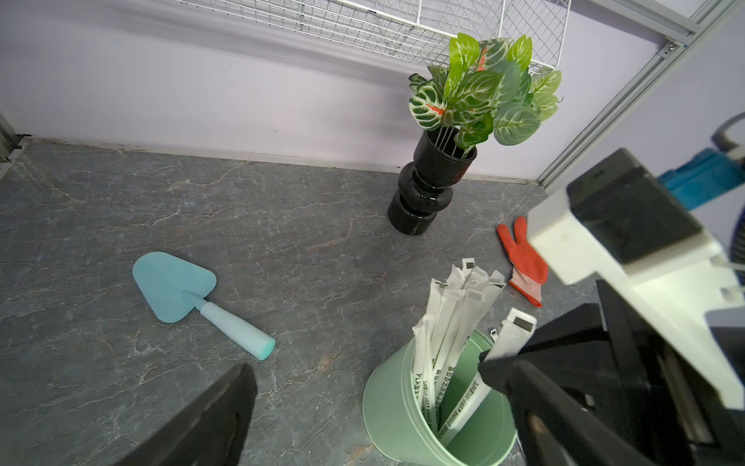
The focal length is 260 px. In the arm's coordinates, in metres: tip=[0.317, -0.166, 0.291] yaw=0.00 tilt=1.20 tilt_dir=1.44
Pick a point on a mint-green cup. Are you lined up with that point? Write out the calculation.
Mint-green cup: at (402, 435)
Where the gripper would land if it went straight down: (302, 440)
Error right in the picture ~ 0.079 m
Error up in the picture ~ -0.002 m
Picture right, in the arm's axes = (cos(yaw), sin(yaw)) = (cos(0.00), sin(0.00)) = (1.000, 0.000)
Picture up, in the arm's axes = (-sin(yaw), cos(yaw)) = (0.000, 1.000)
Move = error right * picture right + error up * picture up = 0.079 * (1.000, 0.000) + (-0.002) * (0.000, 1.000) = (0.079, -0.002) m
Target = tip + move = (0.317, -0.166) + (0.079, -0.002) = (0.396, -0.168) m
Length of the move = sqrt(0.079**2 + (-0.002)**2) = 0.079 m
Lined up (within 0.02 m)? 0.079 >= 0.02, so no
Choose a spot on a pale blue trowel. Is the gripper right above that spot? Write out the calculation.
Pale blue trowel: at (174, 284)
Where the gripper would land if it went straight down: (302, 440)
Error right in the picture ~ -0.189 m
Error up in the picture ~ 0.147 m
Picture right, in the arm's axes = (cos(yaw), sin(yaw)) = (cos(0.00), sin(0.00)) = (1.000, 0.000)
Picture up, in the arm's axes = (-sin(yaw), cos(yaw)) = (0.000, 1.000)
Move = error right * picture right + error up * picture up = -0.189 * (1.000, 0.000) + 0.147 * (0.000, 1.000) = (-0.189, 0.147) m
Target = tip + move = (0.317, -0.166) + (-0.189, 0.147) = (0.128, -0.019) m
Length of the move = sqrt((-0.189)**2 + 0.147**2) = 0.239 m
Lined up (within 0.02 m)? 0.239 >= 0.02, so no
